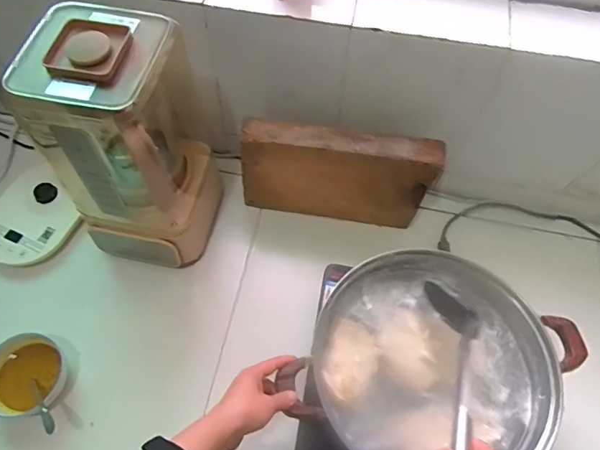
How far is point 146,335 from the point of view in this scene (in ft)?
2.51

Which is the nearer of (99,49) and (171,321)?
(99,49)

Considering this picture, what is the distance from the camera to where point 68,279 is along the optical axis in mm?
789

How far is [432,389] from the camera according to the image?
23.84 inches

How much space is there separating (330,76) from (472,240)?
39.1cm

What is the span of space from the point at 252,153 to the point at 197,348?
0.33 meters

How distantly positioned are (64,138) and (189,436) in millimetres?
349

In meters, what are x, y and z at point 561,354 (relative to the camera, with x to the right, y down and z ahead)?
(0.323, 0.161, 0.594)

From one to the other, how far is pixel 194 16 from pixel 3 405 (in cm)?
61.9

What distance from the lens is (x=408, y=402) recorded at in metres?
0.60

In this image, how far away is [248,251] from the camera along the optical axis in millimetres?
810

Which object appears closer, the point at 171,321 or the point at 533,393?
the point at 533,393

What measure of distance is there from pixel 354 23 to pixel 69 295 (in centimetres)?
62.9

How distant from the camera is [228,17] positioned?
645mm

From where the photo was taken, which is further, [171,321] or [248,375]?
[171,321]

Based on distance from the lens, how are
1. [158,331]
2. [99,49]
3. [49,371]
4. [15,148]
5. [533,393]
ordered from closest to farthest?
[99,49], [533,393], [49,371], [158,331], [15,148]

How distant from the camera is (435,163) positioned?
67.8 centimetres

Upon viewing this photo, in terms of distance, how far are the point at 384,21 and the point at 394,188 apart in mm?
244

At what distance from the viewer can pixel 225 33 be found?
664 millimetres

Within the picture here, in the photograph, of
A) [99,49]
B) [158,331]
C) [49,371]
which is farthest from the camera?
[158,331]

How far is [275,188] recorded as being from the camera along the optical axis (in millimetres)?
787

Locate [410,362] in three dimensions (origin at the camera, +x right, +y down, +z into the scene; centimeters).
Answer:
(14.4, 18.0, 61.9)

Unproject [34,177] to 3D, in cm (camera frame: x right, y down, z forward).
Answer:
(-49.2, -8.8, 83.0)
